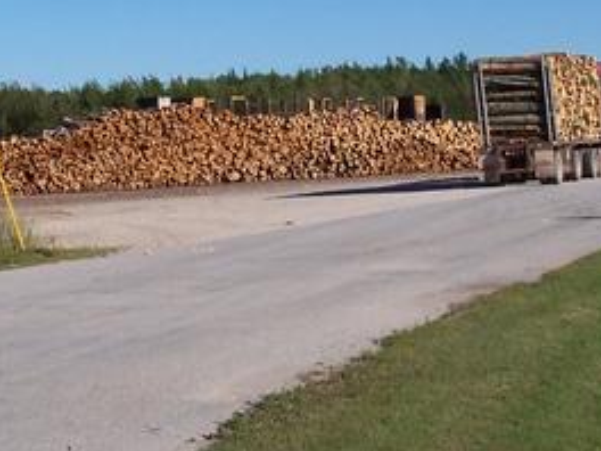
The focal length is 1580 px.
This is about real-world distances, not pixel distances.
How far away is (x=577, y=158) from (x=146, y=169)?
14992 mm

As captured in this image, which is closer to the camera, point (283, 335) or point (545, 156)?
point (283, 335)

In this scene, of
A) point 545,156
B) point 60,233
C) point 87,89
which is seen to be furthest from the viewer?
point 87,89

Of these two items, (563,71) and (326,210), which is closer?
(326,210)

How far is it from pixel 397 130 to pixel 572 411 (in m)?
44.0

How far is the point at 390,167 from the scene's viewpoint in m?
52.3

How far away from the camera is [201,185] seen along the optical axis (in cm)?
4970

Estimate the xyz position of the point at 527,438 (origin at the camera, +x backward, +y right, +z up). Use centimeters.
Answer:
(-827, 119, -111)

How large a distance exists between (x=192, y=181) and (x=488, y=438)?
42296mm

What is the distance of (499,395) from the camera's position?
9539 millimetres

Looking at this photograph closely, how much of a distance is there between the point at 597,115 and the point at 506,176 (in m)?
7.24

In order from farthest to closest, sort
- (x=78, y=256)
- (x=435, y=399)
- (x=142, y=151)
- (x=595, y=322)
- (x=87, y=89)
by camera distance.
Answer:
(x=87, y=89) > (x=142, y=151) > (x=78, y=256) > (x=595, y=322) > (x=435, y=399)

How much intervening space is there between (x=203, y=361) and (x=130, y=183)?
38.8m

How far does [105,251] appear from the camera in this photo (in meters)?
23.9

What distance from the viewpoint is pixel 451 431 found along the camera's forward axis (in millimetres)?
8488

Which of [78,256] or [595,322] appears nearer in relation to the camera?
[595,322]

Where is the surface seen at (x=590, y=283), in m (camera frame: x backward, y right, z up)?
(-15.23, 2.81, -0.56)

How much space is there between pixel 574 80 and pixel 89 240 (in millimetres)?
19783

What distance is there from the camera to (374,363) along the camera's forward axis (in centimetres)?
1105

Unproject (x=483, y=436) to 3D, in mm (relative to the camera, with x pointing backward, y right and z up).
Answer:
(-8379, 972, -1115)

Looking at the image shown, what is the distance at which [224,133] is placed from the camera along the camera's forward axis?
168ft

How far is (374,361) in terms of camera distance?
36.6 feet

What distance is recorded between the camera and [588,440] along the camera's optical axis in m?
8.20
